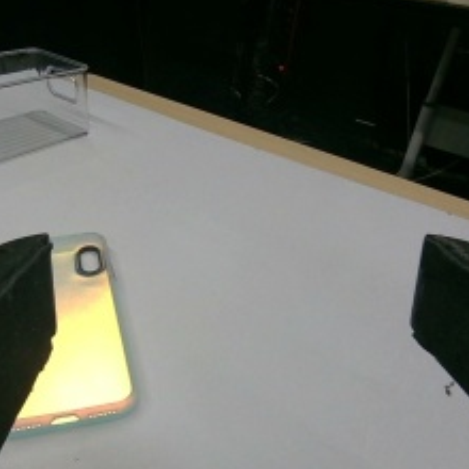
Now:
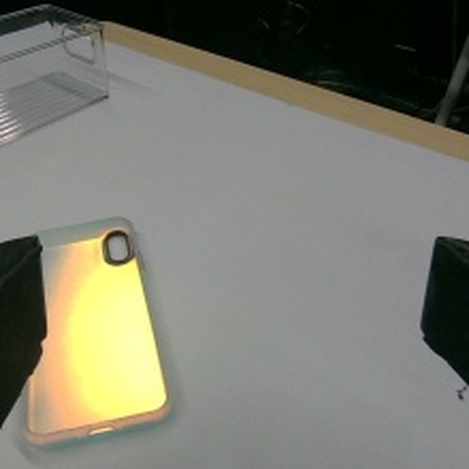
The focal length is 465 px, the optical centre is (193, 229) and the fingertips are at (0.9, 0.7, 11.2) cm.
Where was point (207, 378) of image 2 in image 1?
[172, 375]
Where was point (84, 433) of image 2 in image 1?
[46, 422]
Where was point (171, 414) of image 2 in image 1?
[136, 407]
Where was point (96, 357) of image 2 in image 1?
[63, 354]
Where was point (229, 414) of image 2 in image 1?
[192, 408]
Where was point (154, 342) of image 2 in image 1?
[121, 342]
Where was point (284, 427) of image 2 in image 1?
[246, 421]
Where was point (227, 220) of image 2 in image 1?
[195, 242]
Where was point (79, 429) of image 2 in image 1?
[42, 418]
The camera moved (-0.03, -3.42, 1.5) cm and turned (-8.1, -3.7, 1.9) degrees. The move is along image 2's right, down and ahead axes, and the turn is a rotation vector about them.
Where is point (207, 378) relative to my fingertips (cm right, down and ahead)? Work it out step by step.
In image 1: (172, 375)
Lens distortion: small
With the camera's turn undone = (172, 375) rotated by (8.1, 3.7, -1.9) degrees = (206, 305)
Disparity in y = 305 − 378 = -73 px
Pixels from centre = 305 − 229 = 76 px
Depth = (focal length × move down − pixels from centre × move ahead) / disparity = (465 × (-3.42) − 76 × 1.5) / (-73) = (-1590.3 − 114) / (-73) = -1704.3 / (-73) = 23.3 cm
Right of the camera = (x − centre x) × depth / focal length = (207 − 193) × 23.3 / 465 = 0.7 cm
Down from the camera = (y − centre y) × depth / focal length = (378 − 229) × 23.3 / 465 = 7.5 cm
Offset = (right, down, depth) − fingertips = (0.7, 7.5, 23.3) − (0.9, 0.7, 11.2) = (-0.2, 6.8, 12.1) cm
Would closing now pinch that exact spot? no
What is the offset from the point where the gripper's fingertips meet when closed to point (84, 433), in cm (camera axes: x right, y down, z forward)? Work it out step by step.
In image 1: (46, 422)
Lens distortion: small
With the camera's turn undone = (46, 422) rotated by (8.1, 3.7, -1.9) degrees = (89, 350)
Disparity in y = 350 − 433 = -83 px
Pixels from centre = 350 − 229 = 121 px
Depth = (focal length × move down − pixels from centre × move ahead) / disparity = (465 × (-3.42) − 121 × 1.5) / (-83) = (-1590.3 − 181.5) / (-83) = -1771.8 / (-83) = 21.3 cm
Right of the camera = (x − centre x) × depth / focal length = (84 − 193) × 21.3 / 465 = -5.0 cm
Down from the camera = (y − centre y) × depth / focal length = (433 − 229) × 21.3 / 465 = 9.3 cm
Offset = (right, down, depth) − fingertips = (-5.0, 9.3, 21.3) − (0.9, 0.7, 11.2) = (-5.9, 8.6, 10.1) cm
Would closing now pinch that exact spot? no
